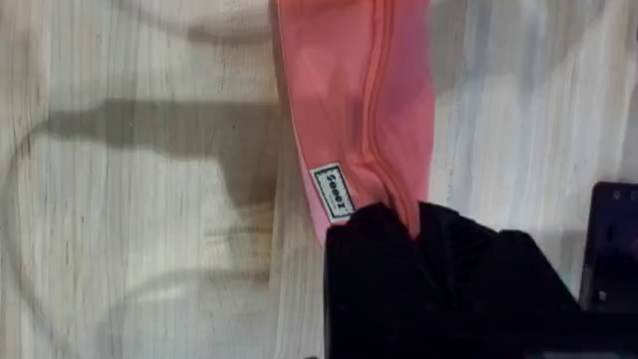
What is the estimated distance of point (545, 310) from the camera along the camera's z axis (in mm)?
120

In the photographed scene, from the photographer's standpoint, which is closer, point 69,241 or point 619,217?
point 69,241

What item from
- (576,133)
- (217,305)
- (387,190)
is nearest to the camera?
(387,190)

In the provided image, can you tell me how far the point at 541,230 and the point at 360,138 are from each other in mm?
230

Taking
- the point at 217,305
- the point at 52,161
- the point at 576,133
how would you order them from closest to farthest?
1. the point at 52,161
2. the point at 217,305
3. the point at 576,133

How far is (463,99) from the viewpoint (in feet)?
0.94

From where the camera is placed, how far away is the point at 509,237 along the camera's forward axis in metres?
0.16

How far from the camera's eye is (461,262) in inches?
5.84

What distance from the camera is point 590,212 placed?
328mm

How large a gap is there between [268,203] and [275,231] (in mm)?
20

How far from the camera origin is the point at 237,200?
0.24 m

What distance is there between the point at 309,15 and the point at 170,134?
0.372 feet

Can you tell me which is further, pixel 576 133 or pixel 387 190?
pixel 576 133

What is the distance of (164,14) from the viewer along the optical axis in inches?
8.82

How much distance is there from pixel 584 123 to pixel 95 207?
0.39 m

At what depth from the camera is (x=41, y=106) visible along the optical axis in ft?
0.69

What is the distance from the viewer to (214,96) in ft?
0.77

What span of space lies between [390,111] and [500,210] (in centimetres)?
17.9

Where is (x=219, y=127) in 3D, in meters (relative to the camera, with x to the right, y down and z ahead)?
(-0.063, -0.037, 0.238)

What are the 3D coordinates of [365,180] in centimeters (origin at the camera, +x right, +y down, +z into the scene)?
(2.5, -0.1, 18.6)

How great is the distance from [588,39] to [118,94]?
37.4 centimetres

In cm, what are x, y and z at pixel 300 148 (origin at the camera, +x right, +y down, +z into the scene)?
(-0.9, -2.0, 20.5)

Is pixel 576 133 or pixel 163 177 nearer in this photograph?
pixel 163 177
